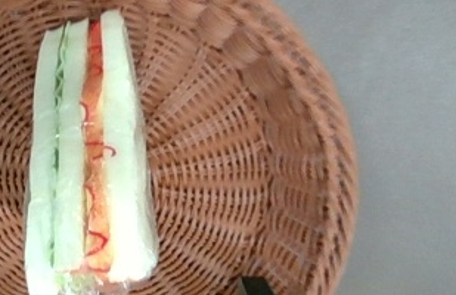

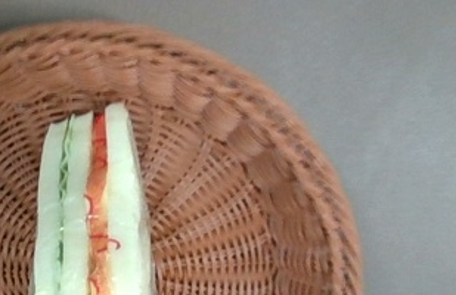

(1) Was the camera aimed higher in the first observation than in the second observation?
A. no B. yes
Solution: A. no
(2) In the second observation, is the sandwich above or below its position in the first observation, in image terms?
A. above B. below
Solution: B. below
